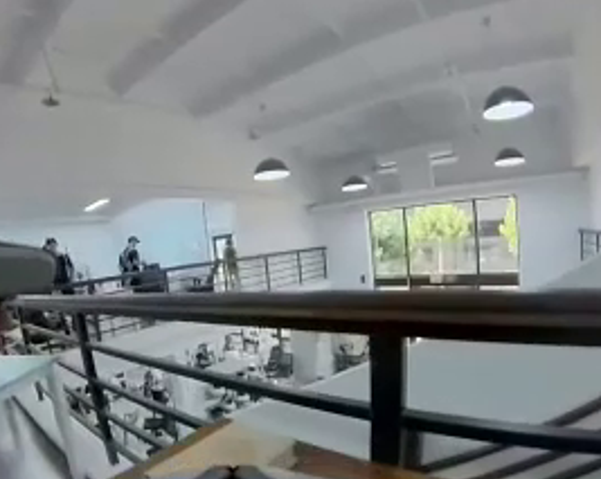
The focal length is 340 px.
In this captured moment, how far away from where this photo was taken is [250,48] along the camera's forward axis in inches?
162.98

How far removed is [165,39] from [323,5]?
180.2 centimetres

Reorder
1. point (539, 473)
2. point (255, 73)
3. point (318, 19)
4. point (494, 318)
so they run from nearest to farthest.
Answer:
point (494, 318), point (539, 473), point (318, 19), point (255, 73)

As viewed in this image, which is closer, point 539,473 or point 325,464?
point 325,464

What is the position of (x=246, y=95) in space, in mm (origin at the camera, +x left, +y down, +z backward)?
(735, -2117, -4829)

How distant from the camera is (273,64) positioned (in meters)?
4.530

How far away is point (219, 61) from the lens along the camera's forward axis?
14.036 feet

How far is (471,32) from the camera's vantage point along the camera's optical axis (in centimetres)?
397.9

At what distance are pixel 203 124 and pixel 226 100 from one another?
0.645 metres

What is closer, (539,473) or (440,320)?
(440,320)

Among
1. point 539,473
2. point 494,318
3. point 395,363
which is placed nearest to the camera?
point 494,318

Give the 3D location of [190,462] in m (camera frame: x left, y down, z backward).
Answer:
(0.177, 0.372, -0.472)

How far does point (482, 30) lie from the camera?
3.899m

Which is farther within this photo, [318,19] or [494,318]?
[318,19]

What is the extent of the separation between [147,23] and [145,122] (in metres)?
1.752

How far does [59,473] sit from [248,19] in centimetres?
446.6

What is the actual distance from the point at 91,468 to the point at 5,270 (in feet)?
5.914

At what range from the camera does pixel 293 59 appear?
4404 mm

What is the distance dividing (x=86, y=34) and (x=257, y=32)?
1938 millimetres

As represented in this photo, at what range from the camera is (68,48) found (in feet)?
10.304

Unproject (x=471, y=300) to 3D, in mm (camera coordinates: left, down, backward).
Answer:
(-260, 85, -495)

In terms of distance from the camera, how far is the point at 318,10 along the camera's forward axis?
11.831ft

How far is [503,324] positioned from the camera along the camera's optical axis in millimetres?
462
